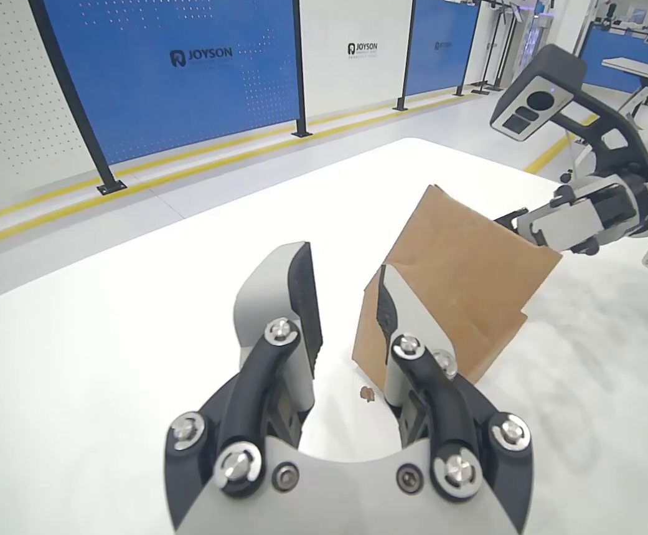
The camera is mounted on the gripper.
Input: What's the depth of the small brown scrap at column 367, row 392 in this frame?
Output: 23.7 centimetres
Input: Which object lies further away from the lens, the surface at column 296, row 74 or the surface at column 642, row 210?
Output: the surface at column 296, row 74
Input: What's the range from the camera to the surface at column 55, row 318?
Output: 30.4 centimetres
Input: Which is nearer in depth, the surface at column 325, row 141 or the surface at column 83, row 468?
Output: the surface at column 83, row 468
